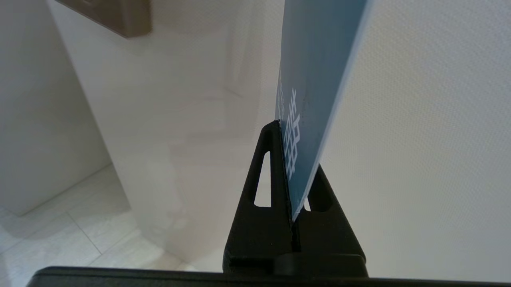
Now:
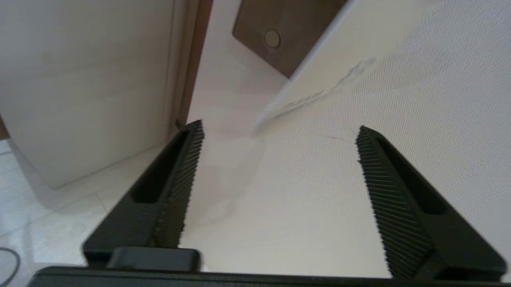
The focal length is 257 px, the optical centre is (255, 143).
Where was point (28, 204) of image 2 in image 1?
out of view
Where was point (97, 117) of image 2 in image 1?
[44, 135]
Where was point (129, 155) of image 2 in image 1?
[97, 169]
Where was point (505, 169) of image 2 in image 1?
[351, 97]
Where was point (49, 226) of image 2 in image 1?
[21, 255]
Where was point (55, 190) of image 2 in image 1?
[23, 217]
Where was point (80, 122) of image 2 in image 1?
[25, 143]
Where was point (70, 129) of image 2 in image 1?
[15, 151]
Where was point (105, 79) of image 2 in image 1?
[39, 93]
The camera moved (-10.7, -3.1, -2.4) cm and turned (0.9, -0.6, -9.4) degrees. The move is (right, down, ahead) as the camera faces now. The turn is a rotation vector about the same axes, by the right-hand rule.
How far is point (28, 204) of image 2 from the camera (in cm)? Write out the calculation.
In image 1: out of view, so can't triangulate
Depth by eye ≈ 84.7 cm
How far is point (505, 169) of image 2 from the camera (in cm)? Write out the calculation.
In image 1: (351, 97)
Lens distortion: too large to triangulate
Depth by eye ≈ 16.5 cm
